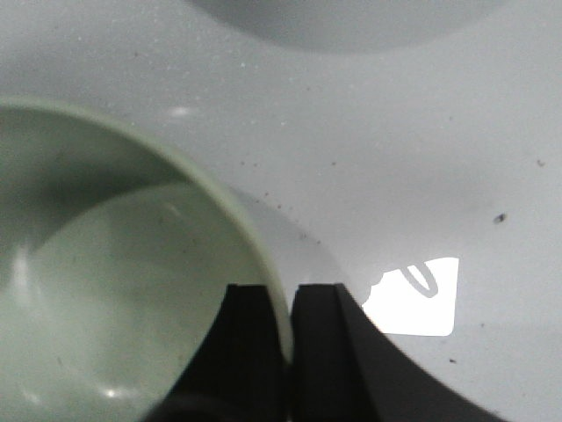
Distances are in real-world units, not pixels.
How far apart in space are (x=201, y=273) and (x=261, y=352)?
0.08 meters

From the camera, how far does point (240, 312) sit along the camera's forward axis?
9.9cm

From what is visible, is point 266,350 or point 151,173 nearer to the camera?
point 266,350

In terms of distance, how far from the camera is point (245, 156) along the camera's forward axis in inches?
6.07

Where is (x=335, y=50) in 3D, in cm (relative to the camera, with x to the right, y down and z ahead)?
(1.9, -5.0, 14.5)

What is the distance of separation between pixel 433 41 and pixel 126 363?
157mm

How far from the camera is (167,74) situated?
0.499 feet

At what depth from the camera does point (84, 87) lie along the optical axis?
156mm

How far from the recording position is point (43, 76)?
0.16 meters

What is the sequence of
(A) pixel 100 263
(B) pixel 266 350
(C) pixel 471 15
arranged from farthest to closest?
(A) pixel 100 263, (C) pixel 471 15, (B) pixel 266 350

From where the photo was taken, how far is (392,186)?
0.15 m

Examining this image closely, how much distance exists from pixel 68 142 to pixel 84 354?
0.259 ft

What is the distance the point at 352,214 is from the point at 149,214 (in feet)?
0.24

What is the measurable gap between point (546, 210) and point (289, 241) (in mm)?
88

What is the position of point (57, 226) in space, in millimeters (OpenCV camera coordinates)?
(-81, 9, 160)

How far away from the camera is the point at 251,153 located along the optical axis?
15.4cm

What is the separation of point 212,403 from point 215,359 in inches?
0.46

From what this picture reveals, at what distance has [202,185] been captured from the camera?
0.16 meters

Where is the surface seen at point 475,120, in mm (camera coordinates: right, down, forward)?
(66, -27, 145)

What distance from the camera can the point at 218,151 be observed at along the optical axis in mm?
155

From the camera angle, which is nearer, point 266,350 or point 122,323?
point 266,350

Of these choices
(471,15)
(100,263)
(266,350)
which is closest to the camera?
(266,350)
